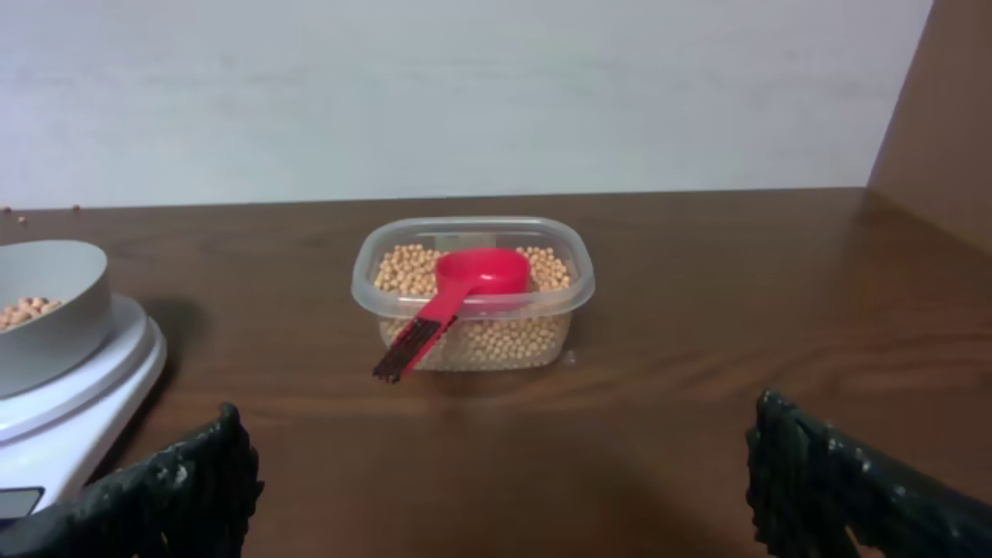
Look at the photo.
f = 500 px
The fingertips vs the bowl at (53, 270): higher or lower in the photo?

Lower.

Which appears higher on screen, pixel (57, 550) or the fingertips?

The fingertips.

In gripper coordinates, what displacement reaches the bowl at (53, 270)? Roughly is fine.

30 cm left, 6 cm down and 23 cm forward.

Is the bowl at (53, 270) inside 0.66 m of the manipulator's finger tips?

yes

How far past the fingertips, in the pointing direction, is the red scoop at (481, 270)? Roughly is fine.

Approximately 23 cm.

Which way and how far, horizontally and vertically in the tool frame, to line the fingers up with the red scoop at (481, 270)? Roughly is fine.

1 cm left and 6 cm down.

